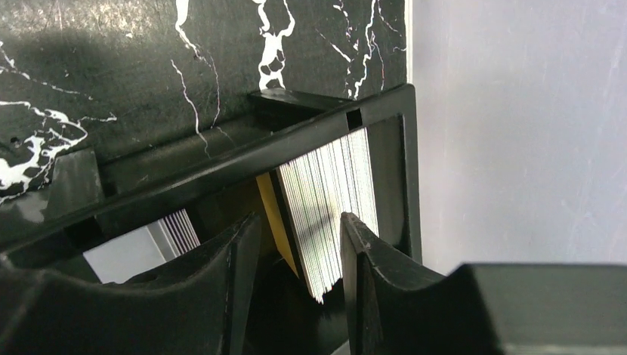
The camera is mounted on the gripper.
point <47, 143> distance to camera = 13.3 cm
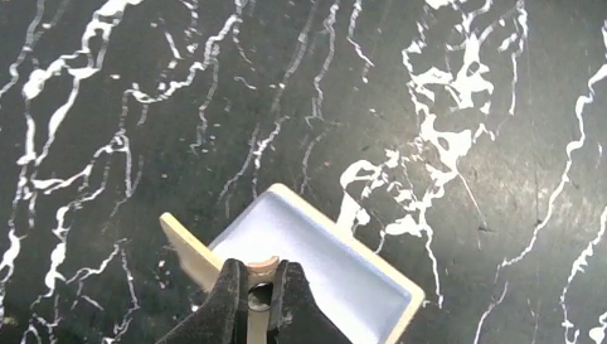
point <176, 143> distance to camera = 32.9 cm
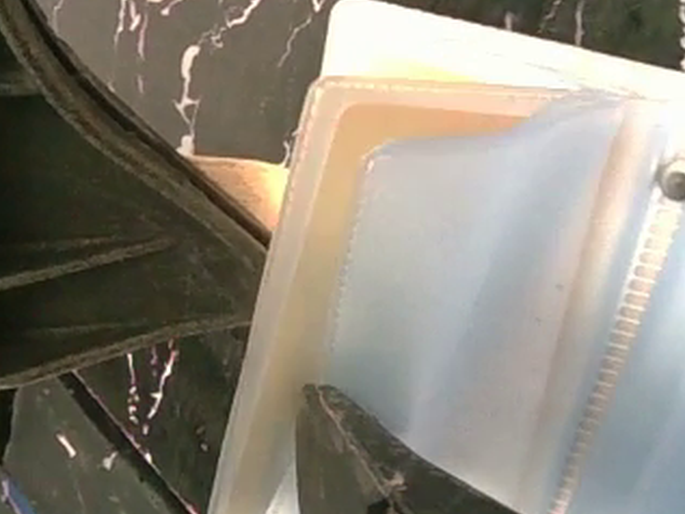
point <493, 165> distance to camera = 14.6 cm
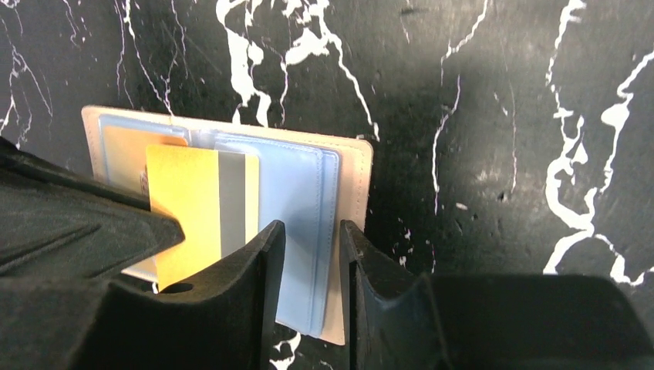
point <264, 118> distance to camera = 15.1 cm
